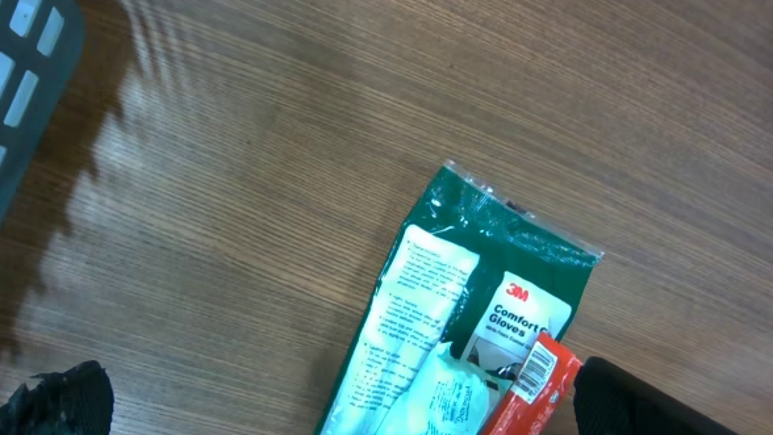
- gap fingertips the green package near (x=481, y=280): 0.195 m
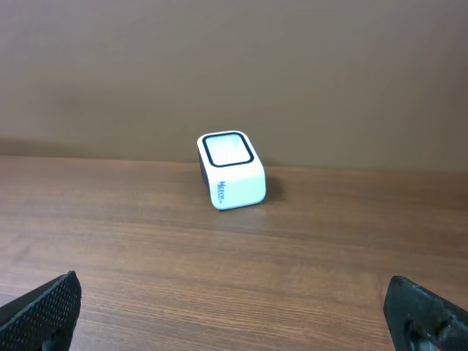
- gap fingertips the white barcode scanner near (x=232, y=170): 0.389 m
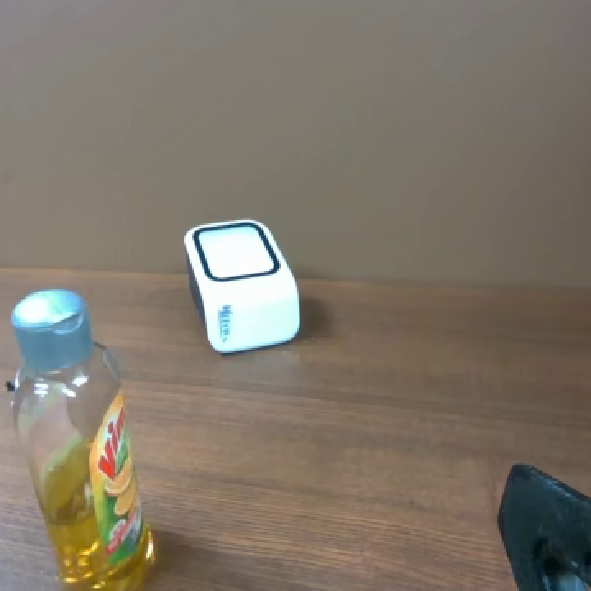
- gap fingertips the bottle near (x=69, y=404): 0.152 m
